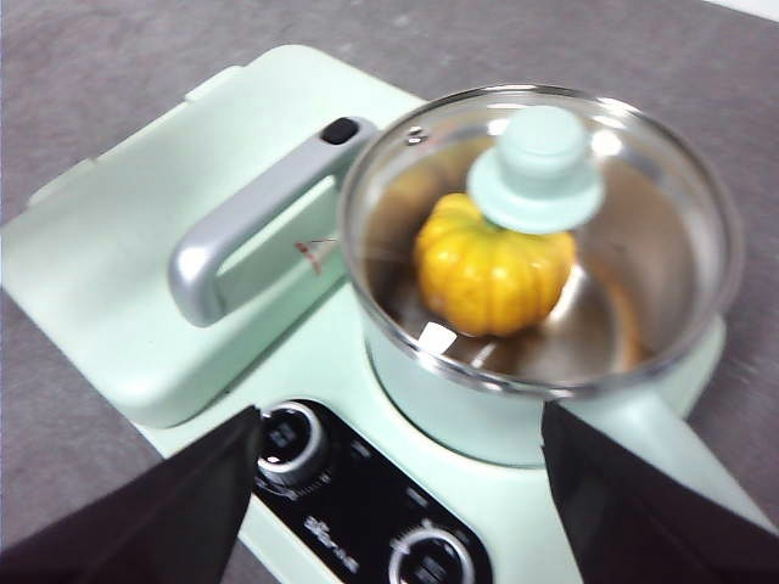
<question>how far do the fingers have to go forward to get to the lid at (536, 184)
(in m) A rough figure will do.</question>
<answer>Roughly 0.09 metres.</answer>
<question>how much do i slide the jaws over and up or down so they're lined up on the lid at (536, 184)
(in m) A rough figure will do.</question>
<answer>Right by 0.05 metres and up by 0.04 metres.</answer>
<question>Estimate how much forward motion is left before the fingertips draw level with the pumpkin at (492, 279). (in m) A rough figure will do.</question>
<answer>Roughly 0.14 metres.</answer>
